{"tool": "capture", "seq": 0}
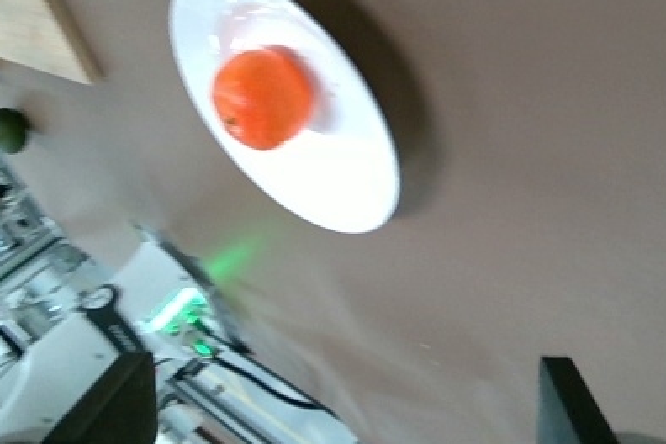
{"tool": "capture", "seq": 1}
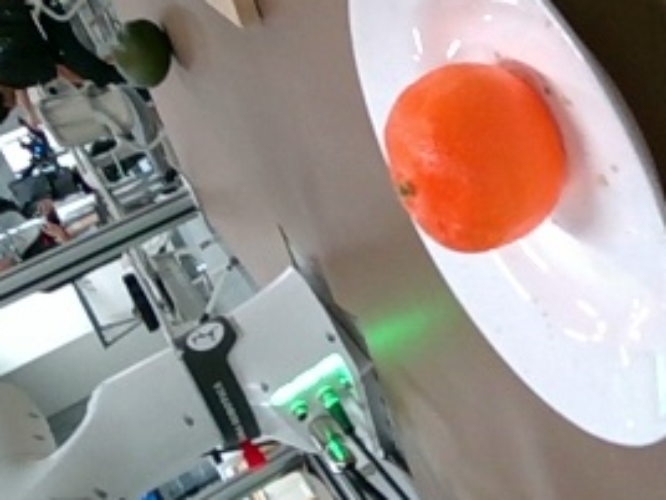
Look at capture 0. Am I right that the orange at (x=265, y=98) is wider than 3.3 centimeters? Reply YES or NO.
YES.
